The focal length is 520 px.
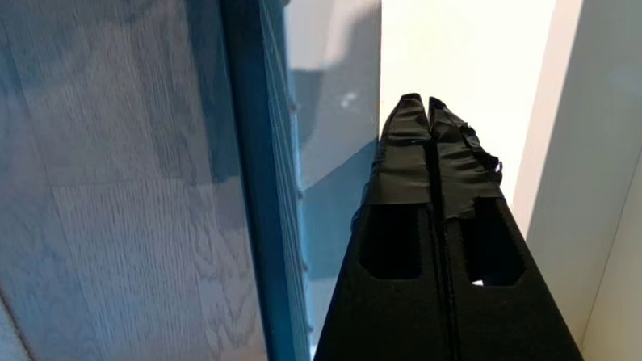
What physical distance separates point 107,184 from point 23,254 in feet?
0.42

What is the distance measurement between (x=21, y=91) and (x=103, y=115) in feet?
0.24

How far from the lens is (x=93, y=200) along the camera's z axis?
0.58 metres

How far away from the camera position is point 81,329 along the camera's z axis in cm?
67.5

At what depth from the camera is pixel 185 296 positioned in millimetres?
677

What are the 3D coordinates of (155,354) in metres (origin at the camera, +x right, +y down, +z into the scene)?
(-0.214, 0.227, 0.721)

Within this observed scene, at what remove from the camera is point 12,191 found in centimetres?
56.2

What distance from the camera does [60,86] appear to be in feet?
1.68

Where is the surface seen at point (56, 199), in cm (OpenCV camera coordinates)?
(-27.5, 1.8, 57.5)

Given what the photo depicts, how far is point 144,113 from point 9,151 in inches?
5.28

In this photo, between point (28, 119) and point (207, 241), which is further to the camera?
point (207, 241)

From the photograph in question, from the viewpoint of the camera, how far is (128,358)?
717mm

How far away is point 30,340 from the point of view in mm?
668

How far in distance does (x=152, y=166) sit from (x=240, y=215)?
0.11 metres

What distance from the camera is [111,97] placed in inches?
20.61

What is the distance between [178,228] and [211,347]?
0.677ft

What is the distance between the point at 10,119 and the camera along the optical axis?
0.52m

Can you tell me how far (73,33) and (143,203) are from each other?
0.20 meters

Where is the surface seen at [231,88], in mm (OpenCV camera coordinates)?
(-90, -95, 540)
